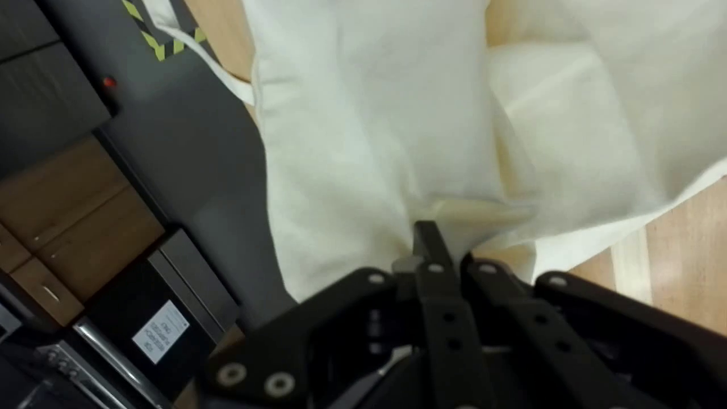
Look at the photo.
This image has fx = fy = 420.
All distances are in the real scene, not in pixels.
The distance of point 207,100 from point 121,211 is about 0.974m.
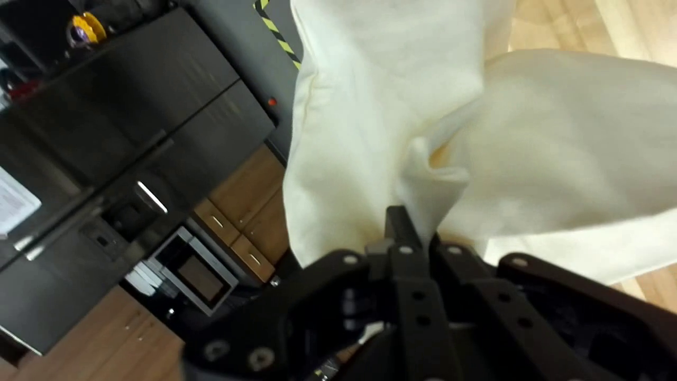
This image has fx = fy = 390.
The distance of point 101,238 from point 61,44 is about 1.158m.
